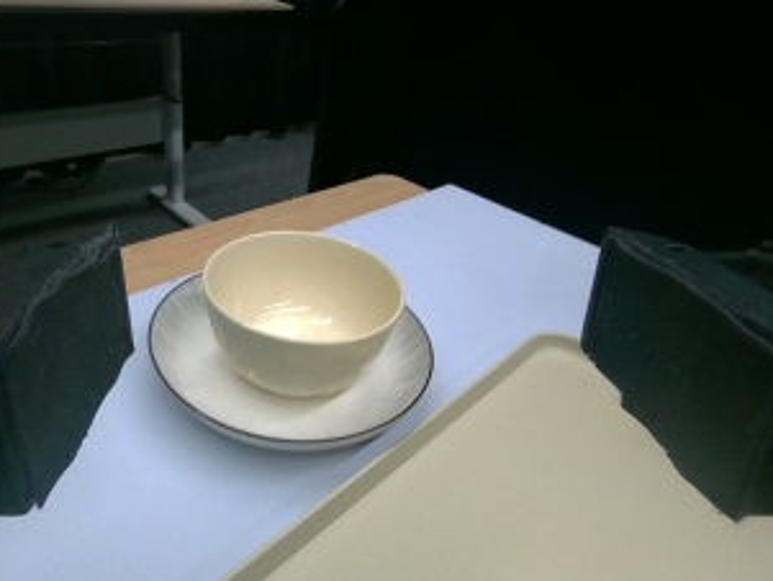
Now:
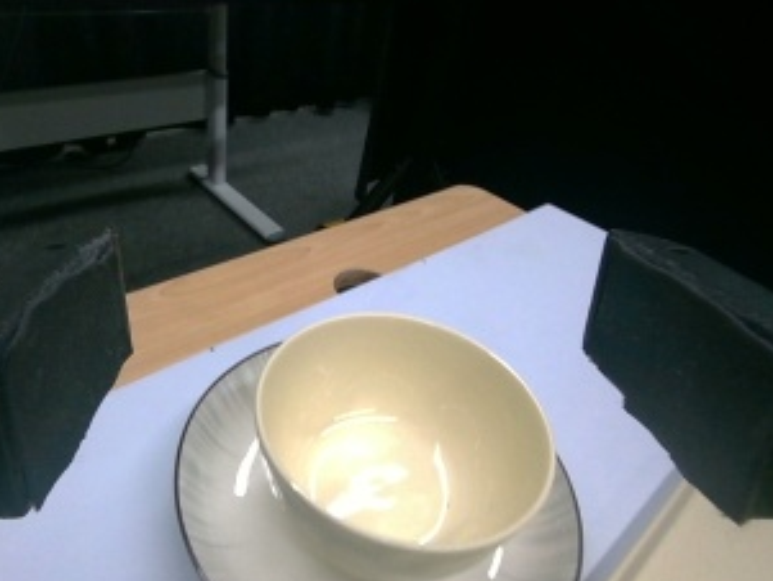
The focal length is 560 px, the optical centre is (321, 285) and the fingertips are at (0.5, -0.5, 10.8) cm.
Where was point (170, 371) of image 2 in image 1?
[140, 294]
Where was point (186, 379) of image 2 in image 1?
[152, 296]
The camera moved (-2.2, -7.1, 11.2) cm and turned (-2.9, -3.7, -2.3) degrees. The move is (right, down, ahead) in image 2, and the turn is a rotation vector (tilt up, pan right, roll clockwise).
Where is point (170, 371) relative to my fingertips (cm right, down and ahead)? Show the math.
Match in image 1: (140, 294)
Lens distortion: small
Without the rotation = (140, 294) rotated by (2.9, 3.7, 2.3) degrees = (179, 259)
Parallax in y = 259 - 371 = -112 px
Pixels from centre = 259 - 285 = -26 px
Depth = (focal length × move down - pixels from centre × move ahead) / parallax = (560 × (-7.1) - (-26) × 11.2) / (-112) = (-3976 - (-291.2)) / (-112) = -3684.8 / (-112) = 32.9 cm
Right of the camera = (x - centre x) × depth / focal length = (170 - 321) × 32.9 / 560 = -8.9 cm
Down from the camera = (y - centre y) × depth / focal length = (371 - 285) × 32.9 / 560 = 5.1 cm
Offset = (right, down, depth) - fingertips = (-8.9, 5.1, 32.9) - (0.5, -0.5, 10.8) = (-9.4, 5.6, 22.1) cm
Would closing now pinch that exact spot? no
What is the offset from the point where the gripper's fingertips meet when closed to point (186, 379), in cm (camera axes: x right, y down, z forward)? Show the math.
Match in image 1: (152, 296)
Lens distortion: small
Without the rotation = (152, 296) rotated by (2.9, 3.7, 2.3) degrees = (191, 262)
Parallax in y = 262 - 379 = -117 px
Pixels from centre = 262 - 285 = -23 px
Depth = (focal length × move down - pixels from centre × move ahead) / parallax = (560 × (-7.1) - (-23) × 11.2) / (-117) = (-3976 - (-257.6)) / (-117) = -3718.4 / (-117) = 31.8 cm
Right of the camera = (x - centre x) × depth / focal length = (186 - 321) × 31.8 / 560 = -7.7 cm
Down from the camera = (y - centre y) × depth / focal length = (379 - 285) × 31.8 / 560 = 5.3 cm
Offset = (right, down, depth) - fingertips = (-7.7, 5.3, 31.8) - (0.5, -0.5, 10.8) = (-8.2, 5.8, 21.0) cm
Would closing now pinch that exact spot? no
